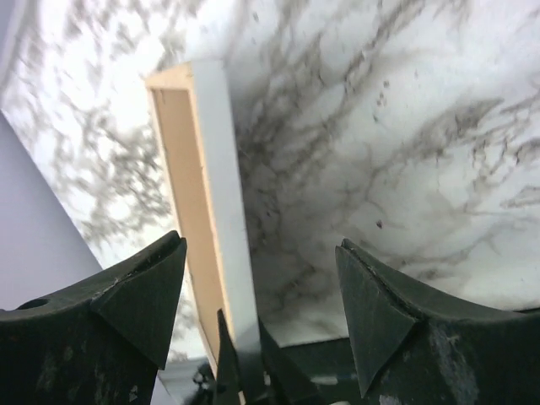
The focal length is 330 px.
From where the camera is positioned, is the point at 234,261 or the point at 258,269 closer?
the point at 234,261

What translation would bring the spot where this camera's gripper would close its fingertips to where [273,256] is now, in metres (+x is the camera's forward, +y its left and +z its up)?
(0.340, -0.007, -0.057)

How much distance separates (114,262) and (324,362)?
0.499 meters

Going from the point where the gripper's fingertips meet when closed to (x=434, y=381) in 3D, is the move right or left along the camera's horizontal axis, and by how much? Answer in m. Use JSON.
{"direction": "right", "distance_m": 0.037}

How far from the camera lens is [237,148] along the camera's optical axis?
17.73 inches

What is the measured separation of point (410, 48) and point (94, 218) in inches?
26.45

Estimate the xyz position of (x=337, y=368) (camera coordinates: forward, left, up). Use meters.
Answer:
(0.506, -0.101, -0.252)

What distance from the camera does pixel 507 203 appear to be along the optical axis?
314mm

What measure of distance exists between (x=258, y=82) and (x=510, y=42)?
0.821 ft

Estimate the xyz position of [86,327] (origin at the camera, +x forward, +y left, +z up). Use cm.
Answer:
(7.4, 4.2, -2.8)

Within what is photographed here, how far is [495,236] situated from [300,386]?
0.253 m

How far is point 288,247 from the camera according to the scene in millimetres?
469

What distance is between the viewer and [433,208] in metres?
0.351

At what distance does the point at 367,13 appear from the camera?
31.5cm

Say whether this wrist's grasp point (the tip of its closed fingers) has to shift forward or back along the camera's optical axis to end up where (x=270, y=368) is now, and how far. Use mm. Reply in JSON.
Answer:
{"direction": "forward", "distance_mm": 86}

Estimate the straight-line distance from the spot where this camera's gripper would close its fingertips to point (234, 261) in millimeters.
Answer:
77

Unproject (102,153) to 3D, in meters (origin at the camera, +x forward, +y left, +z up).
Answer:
(0.607, 0.315, 0.096)

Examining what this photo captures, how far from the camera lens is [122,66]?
50.1cm

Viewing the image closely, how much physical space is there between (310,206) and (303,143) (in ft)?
0.268

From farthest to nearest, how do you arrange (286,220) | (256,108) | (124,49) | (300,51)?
(124,49), (286,220), (256,108), (300,51)

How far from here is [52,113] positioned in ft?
2.109

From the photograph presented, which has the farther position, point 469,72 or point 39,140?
point 39,140

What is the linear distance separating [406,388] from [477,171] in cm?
30.7

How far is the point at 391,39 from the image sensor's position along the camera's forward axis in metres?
0.313

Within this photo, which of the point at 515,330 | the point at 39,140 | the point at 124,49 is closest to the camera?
the point at 515,330

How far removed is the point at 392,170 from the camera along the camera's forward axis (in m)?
0.357

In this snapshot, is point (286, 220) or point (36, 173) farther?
point (36, 173)
